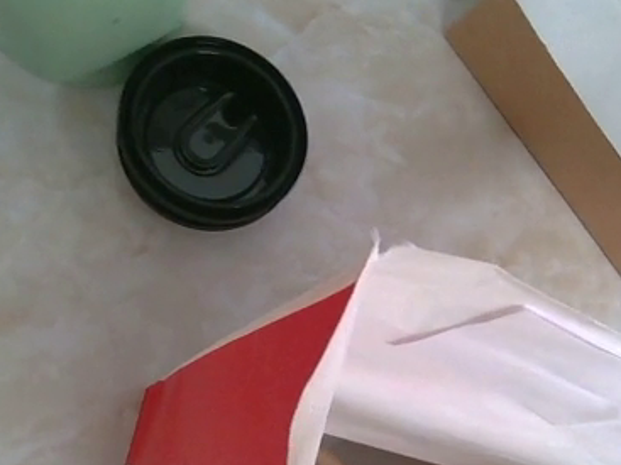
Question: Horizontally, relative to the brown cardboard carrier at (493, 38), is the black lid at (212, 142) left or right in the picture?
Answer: Left

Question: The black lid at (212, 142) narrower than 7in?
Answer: Yes

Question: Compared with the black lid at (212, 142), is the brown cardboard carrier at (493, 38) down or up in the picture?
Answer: Up

